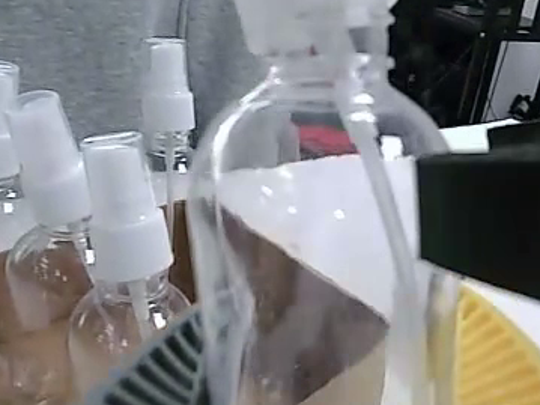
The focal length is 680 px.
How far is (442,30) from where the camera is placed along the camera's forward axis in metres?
1.88

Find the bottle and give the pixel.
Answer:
(325, 190)

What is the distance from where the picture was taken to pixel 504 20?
5.646ft

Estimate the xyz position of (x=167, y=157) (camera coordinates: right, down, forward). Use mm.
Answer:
(-48, -21, 322)

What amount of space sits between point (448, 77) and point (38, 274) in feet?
5.99

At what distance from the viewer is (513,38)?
1.76 meters

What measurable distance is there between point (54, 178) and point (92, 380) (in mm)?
65

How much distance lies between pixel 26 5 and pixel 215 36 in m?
0.15

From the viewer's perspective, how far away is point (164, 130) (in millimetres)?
315

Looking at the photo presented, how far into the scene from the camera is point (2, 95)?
0.843 feet

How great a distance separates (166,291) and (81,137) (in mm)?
295

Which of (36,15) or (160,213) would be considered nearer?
(160,213)

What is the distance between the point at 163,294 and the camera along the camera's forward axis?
0.22 m

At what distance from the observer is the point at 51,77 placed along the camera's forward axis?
45.9cm

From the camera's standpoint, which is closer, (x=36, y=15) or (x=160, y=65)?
(x=160, y=65)

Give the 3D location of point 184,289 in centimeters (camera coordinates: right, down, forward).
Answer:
(-4.6, 4.7, 38.0)

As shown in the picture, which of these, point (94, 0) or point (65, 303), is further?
point (94, 0)

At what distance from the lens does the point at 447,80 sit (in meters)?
1.93
